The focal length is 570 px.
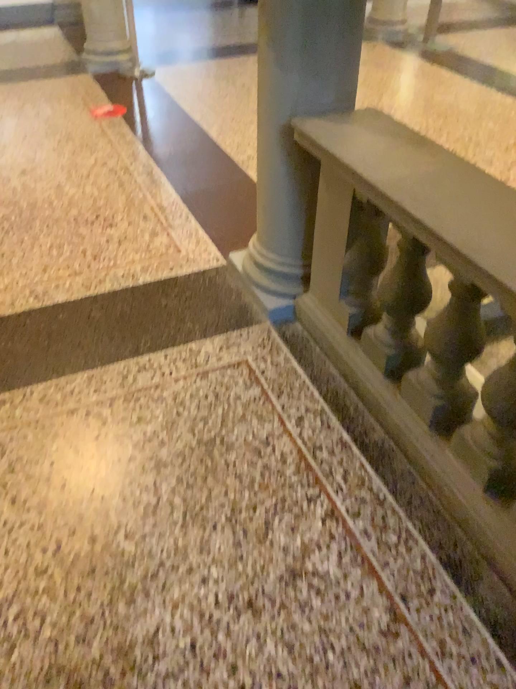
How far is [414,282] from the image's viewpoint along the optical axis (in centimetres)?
198

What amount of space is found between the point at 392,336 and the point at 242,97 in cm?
353

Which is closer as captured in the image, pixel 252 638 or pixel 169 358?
pixel 252 638

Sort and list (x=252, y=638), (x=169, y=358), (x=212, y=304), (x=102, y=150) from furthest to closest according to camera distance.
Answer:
(x=102, y=150) → (x=212, y=304) → (x=169, y=358) → (x=252, y=638)

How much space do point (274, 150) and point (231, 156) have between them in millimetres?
1816

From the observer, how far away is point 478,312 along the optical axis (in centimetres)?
165

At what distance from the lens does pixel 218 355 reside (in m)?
2.43

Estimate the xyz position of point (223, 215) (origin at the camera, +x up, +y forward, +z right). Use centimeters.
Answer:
(72, 341, -20)

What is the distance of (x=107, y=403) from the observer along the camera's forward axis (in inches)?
87.6

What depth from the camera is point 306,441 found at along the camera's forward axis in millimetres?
2080

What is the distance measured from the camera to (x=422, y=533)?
1.81 meters

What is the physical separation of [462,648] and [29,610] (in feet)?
3.93

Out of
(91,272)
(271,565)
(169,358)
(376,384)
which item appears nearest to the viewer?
(271,565)

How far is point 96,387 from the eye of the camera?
2.29 metres

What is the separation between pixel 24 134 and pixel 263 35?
303 centimetres

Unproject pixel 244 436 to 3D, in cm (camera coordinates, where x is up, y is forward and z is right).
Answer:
(-36, 210, -5)

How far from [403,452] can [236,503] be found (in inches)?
24.1

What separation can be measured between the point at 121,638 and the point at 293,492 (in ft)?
2.22

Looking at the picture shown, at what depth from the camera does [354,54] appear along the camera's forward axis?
214cm

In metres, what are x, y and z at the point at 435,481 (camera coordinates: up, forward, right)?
(-0.47, 1.87, 0.58)

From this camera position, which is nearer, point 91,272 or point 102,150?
point 91,272

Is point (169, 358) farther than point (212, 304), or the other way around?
point (212, 304)

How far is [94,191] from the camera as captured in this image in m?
3.69
